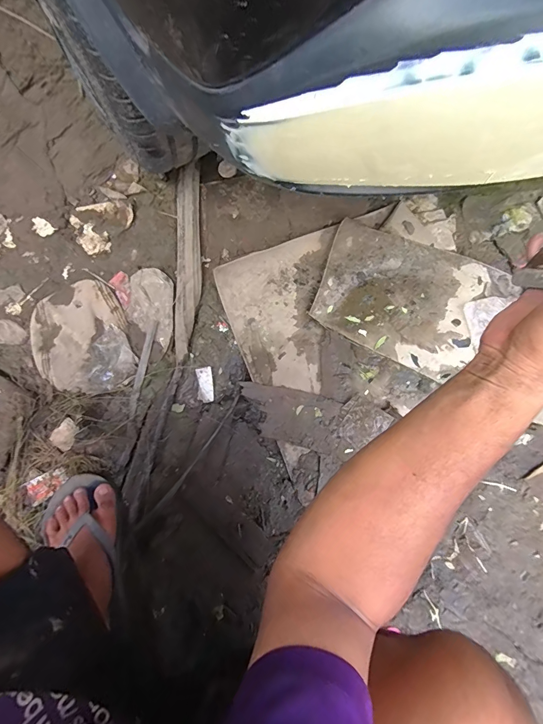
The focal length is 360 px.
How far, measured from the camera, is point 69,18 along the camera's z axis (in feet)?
1.08

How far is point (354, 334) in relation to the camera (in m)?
0.71

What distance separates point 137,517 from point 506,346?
1.977 feet

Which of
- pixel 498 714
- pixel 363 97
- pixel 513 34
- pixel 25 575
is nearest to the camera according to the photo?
pixel 513 34

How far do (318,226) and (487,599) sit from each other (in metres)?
0.73

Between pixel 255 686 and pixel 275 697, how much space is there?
0.055 ft

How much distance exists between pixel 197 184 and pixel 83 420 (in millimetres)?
513

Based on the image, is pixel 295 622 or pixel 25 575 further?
pixel 25 575

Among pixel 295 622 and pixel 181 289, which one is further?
pixel 181 289

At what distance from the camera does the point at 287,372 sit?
2.272 feet

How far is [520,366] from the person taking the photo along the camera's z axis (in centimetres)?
24.4

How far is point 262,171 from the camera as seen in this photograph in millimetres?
304

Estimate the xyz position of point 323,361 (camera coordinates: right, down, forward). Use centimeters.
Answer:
(10.2, 0.0, 69.3)

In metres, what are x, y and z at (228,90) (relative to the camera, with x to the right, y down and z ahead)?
(-0.027, -0.173, 0.227)

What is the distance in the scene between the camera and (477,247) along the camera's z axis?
2.325ft

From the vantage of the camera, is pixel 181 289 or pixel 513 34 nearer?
pixel 513 34

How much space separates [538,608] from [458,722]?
0.51 metres

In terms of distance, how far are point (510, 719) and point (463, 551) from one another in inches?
16.67

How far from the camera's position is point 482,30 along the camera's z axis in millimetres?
157

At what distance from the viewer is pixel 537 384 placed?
0.790 feet

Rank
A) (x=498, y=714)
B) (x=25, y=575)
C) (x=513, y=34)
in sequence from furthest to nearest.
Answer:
(x=25, y=575) → (x=498, y=714) → (x=513, y=34)

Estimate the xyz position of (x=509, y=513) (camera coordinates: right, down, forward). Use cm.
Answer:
(41.9, 26.6, 62.6)

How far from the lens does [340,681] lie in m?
0.22
